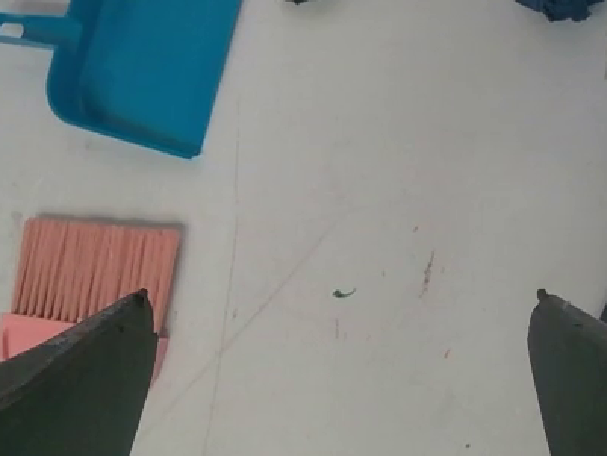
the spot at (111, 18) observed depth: 44 centimetres
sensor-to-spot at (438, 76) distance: 35 centimetres
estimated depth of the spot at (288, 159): 37 centimetres
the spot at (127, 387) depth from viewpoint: 13 centimetres
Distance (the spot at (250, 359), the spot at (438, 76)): 18 centimetres
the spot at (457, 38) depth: 34 centimetres
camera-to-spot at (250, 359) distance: 36 centimetres
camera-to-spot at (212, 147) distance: 39 centimetres
